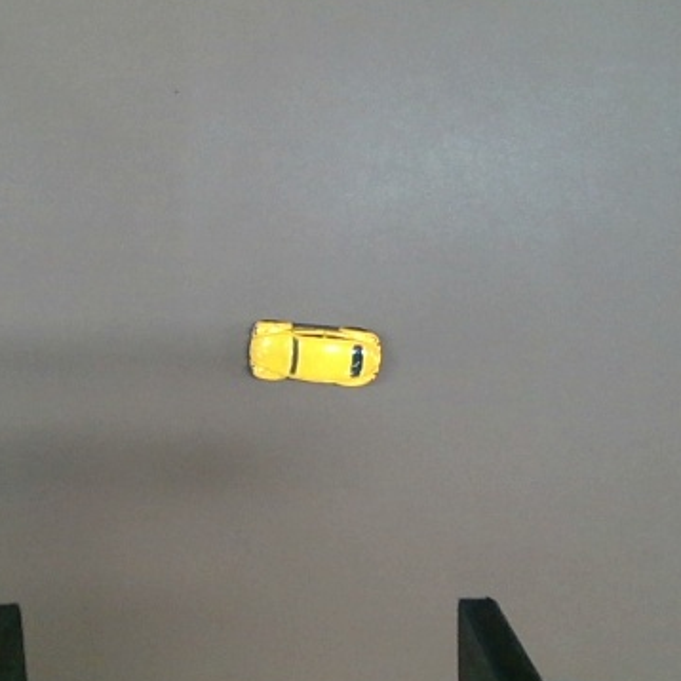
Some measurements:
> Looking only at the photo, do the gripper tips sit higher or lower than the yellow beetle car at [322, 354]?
The gripper tips are lower in the photo.
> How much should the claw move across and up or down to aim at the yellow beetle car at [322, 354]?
38 mm to the right and 4 mm up.
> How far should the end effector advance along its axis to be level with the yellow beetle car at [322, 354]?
409 mm or so.
